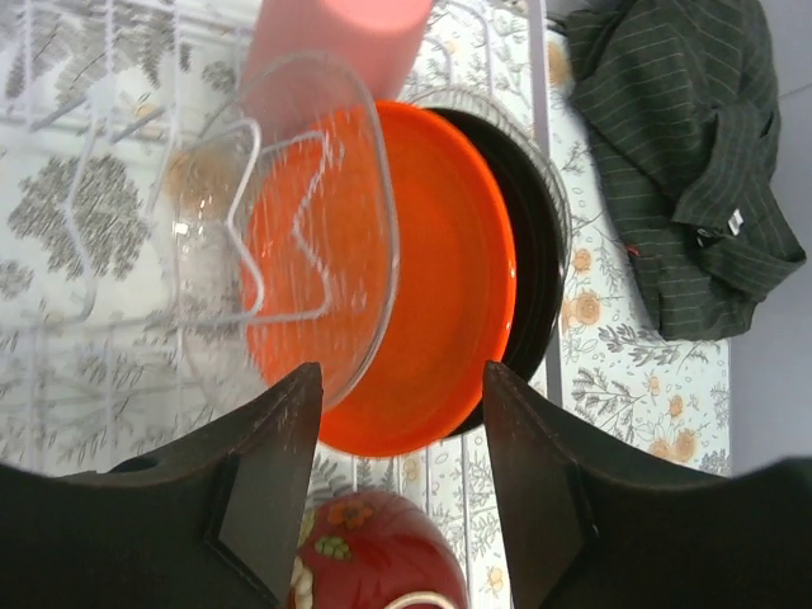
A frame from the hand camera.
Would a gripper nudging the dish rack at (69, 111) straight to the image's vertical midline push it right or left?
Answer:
right
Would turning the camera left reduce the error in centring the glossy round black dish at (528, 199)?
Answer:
no
